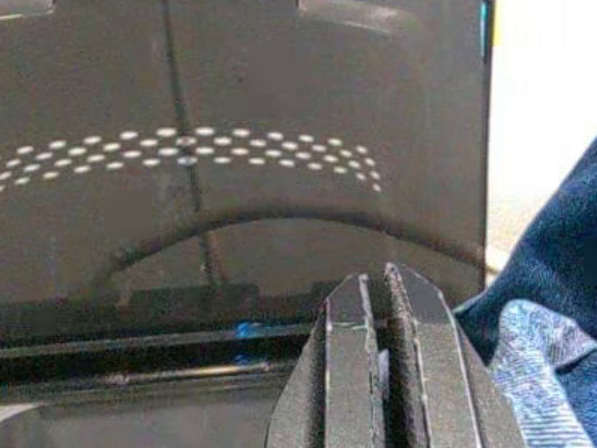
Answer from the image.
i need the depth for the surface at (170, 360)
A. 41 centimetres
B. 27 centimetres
A. 41 centimetres
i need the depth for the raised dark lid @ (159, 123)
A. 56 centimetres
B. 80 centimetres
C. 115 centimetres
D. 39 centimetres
D. 39 centimetres
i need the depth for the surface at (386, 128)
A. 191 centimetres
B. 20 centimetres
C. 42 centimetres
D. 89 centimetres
C. 42 centimetres
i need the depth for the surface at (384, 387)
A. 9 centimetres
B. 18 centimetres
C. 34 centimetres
A. 9 centimetres
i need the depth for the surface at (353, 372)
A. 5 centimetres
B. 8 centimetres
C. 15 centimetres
B. 8 centimetres
